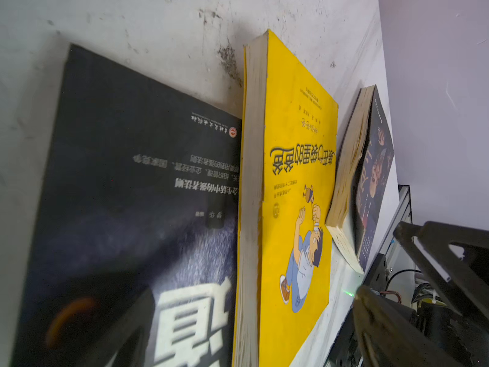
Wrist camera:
If the book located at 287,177 stays put, which way does the cover located at 376,162 go to reach it, right or left?
=> Left
Imagine the robot picked up the cover located at 376,162 and placed it at the book. Would it have moved the object closer to the camera or farther from the camera?
=> Closer
If the goal is to widen the gap to the book, should the gripper travel up or down in the image?
=> Down
